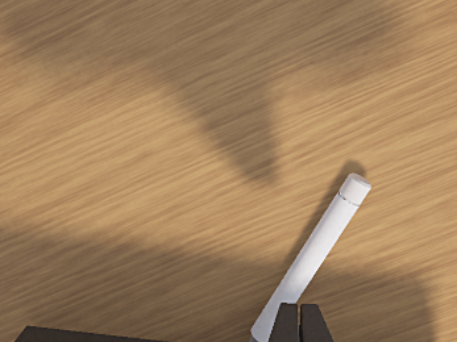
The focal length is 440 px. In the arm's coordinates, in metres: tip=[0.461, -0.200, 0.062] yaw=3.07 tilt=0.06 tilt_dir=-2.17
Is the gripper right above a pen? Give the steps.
Pen: at (311, 255)
Where the gripper would land: (290, 241)
Gap right in the image ≈ 0.009 m
Gap up in the image ≈ -0.001 m
Image right, in the arm's axes = (cos(yaw), sin(yaw)) = (cos(3.07), sin(3.07)) = (-0.997, 0.072)
Image up, in the arm's axes = (-sin(yaw), cos(yaw)) = (-0.072, -0.997)
Move = gap right × image right + gap up × image up = 0.009 × (-0.997, 0.072) + (-0.001) × (-0.072, -0.997) = (-0.009, 0.002) m
Goal = tip + move = (0.461, -0.200) + (-0.009, 0.002) = (0.452, -0.198) m
Distance to move = √((-0.009)² + 0.002²) = 0.009 m
Lined up (within 0.02 m)? 0.009 < 0.02, so yes
